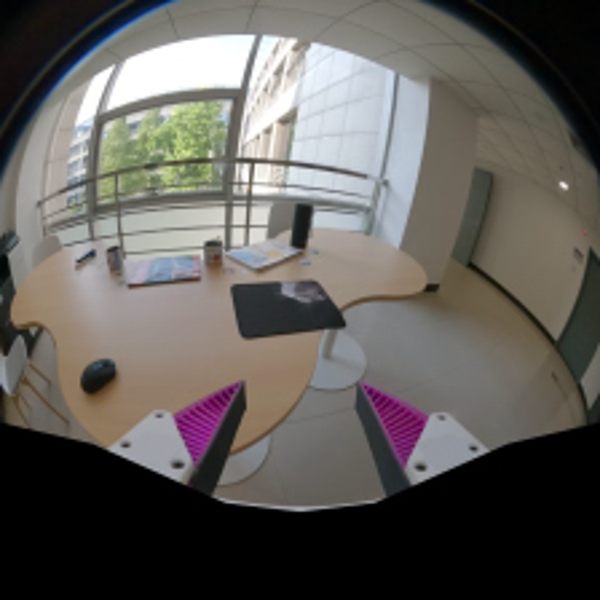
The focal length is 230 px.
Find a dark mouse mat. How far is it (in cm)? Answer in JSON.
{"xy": [285, 306], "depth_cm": 67.7}
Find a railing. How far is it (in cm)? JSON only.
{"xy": [188, 175], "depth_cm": 168.9}
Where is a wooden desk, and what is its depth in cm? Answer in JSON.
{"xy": [162, 336], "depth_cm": 50.2}
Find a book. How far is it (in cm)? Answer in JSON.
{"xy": [162, 269], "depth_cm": 75.3}
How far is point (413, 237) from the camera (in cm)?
213.4
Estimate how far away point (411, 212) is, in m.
1.959
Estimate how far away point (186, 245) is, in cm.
203.1
